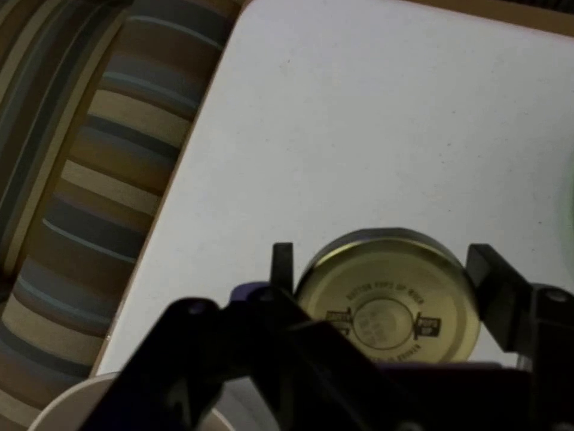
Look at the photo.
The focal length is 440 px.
Prompt: Does the camera see pixel [499, 97] from a shorter distance than pixel [77, 233]? Write 1 for yes and 0 for no.
Response: 1

Prompt: Tell me how far into the scene pixel [214, 379] sits, measured from the camera.
Response: 115 mm

Prompt: Is pixel [71, 254] in front of pixel [284, 19], as seen from the camera? Write 1 for yes and 0 for no.
Response: 0

